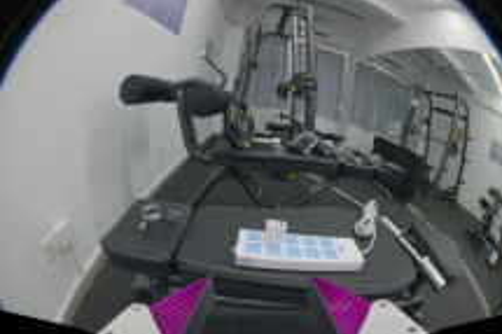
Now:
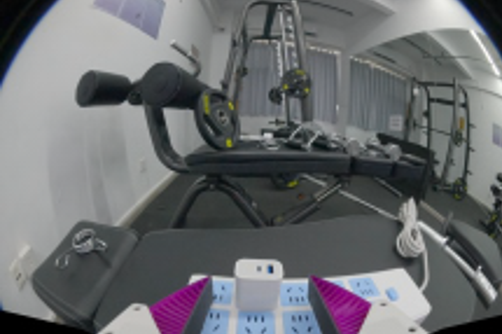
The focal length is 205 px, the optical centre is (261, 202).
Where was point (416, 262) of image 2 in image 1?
[367, 240]
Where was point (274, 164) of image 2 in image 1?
[279, 164]
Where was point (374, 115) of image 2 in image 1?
[376, 117]
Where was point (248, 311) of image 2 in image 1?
[269, 245]
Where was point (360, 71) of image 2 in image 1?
[366, 73]
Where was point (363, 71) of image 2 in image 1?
[369, 73]
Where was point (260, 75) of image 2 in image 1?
[269, 69]
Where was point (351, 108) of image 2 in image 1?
[354, 108]
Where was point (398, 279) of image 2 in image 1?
[346, 242]
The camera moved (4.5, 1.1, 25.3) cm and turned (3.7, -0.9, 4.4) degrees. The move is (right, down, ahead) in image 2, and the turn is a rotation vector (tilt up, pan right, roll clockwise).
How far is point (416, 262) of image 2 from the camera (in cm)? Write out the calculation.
In image 1: (367, 240)
Lens distortion: too large to triangulate
Depth: about 28.2 cm
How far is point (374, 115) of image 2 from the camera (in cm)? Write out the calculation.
In image 1: (376, 117)
Lens distortion: too large to triangulate
Depth: about 406.8 cm
